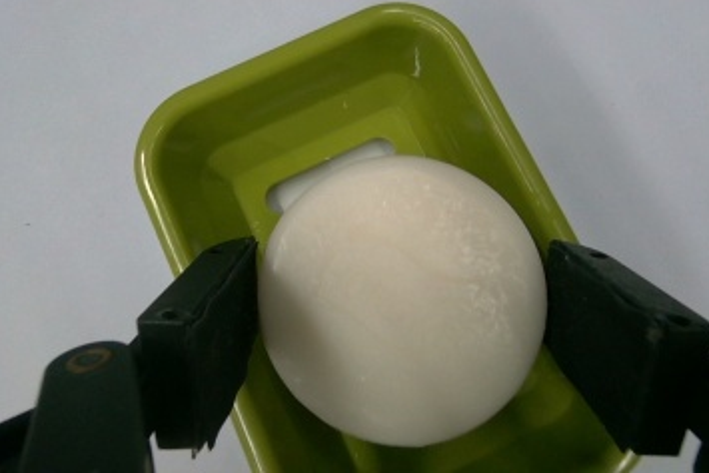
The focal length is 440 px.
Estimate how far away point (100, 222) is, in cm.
14.3
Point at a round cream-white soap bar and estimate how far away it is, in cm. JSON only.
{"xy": [402, 282], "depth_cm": 7.5}
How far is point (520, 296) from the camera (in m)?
0.08
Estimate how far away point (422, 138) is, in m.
0.13
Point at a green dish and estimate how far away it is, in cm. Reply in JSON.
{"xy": [380, 78], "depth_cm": 12.9}
